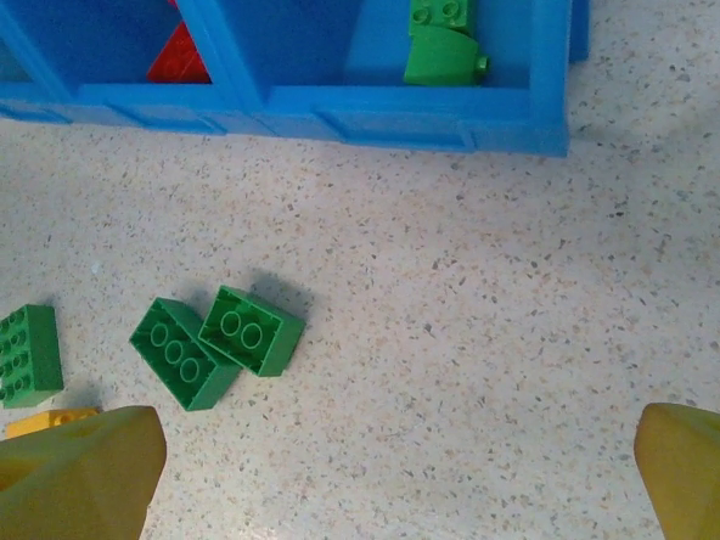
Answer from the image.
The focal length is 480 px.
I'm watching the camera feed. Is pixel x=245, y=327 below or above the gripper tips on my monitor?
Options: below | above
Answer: above
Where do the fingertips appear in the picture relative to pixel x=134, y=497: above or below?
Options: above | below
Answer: above
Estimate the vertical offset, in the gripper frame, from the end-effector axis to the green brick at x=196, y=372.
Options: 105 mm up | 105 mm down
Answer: 105 mm down
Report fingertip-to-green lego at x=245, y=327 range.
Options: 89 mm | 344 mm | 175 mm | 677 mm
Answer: 175 mm
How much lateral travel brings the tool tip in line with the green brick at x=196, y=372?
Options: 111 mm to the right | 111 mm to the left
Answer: 111 mm to the left
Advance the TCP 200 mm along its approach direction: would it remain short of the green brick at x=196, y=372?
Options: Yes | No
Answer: No
